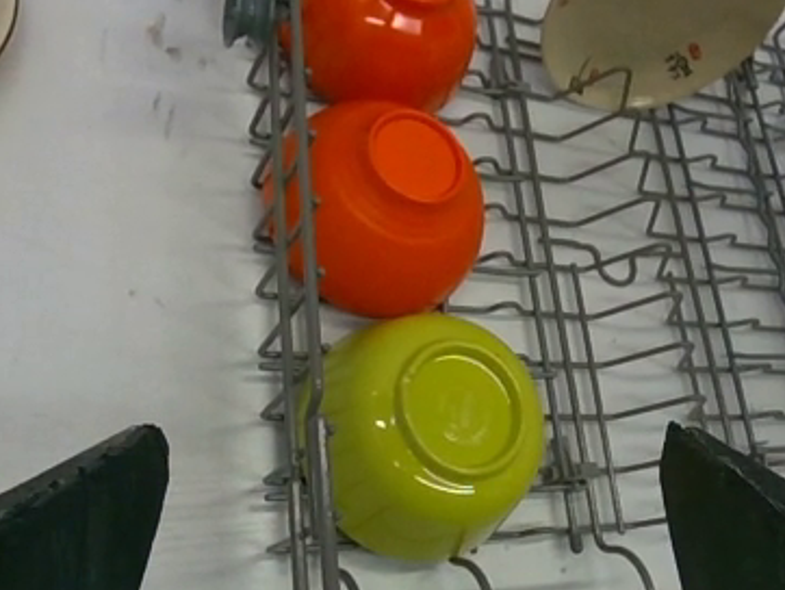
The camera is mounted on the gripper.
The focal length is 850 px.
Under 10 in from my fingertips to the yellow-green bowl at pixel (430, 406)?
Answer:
yep
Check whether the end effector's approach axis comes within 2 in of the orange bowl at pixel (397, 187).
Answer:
nope
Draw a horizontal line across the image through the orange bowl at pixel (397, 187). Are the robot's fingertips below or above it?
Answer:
below
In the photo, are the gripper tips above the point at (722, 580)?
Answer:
yep
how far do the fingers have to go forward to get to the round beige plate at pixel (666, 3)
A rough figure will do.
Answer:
around 15 in
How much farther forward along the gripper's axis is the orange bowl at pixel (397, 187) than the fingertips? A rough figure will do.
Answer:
around 8 in
